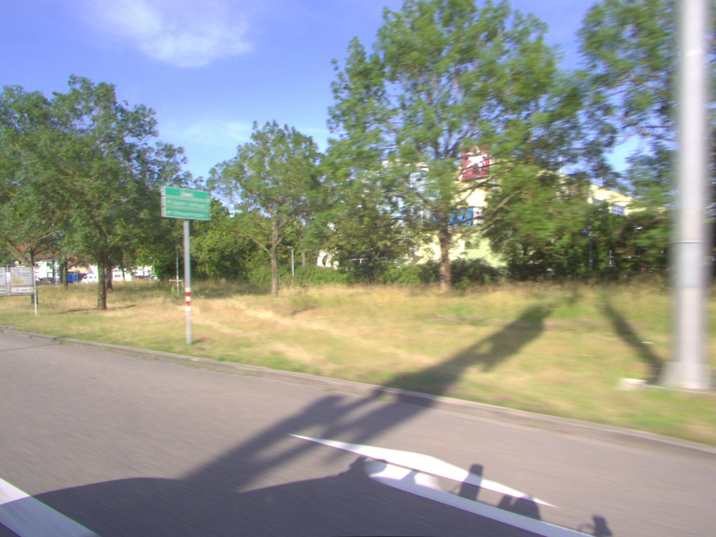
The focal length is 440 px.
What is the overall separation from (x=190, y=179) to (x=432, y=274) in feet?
53.6

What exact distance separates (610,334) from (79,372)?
32.6 ft

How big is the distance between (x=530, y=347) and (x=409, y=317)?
4201 mm

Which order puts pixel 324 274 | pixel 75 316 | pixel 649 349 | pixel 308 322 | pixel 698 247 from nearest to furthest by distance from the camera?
pixel 698 247 → pixel 649 349 → pixel 308 322 → pixel 75 316 → pixel 324 274

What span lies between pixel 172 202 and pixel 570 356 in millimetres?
8587

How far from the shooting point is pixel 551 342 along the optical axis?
875 centimetres

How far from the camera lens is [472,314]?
34.9 feet

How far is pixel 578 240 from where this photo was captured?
2368cm

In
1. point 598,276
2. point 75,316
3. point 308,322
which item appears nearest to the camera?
point 308,322

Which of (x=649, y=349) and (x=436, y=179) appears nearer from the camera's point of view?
(x=649, y=349)

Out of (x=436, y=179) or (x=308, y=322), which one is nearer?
(x=436, y=179)

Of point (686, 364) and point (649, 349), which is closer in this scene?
point (686, 364)

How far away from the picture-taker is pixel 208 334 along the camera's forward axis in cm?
1093

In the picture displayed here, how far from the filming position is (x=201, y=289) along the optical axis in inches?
1258

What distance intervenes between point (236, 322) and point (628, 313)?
10827 mm

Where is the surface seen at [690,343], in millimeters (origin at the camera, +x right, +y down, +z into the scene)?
(4143, 901, 5228)

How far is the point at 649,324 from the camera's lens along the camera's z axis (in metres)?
9.10

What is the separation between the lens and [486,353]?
26.2 ft

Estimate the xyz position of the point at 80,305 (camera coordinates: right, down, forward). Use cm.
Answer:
(-1402, 184, 2314)

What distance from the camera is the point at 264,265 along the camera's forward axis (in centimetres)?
4327

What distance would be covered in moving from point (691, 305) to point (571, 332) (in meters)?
4.26

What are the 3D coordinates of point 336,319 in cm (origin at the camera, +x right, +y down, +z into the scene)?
(-62, 144, 1292)

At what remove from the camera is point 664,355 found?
7.25 m
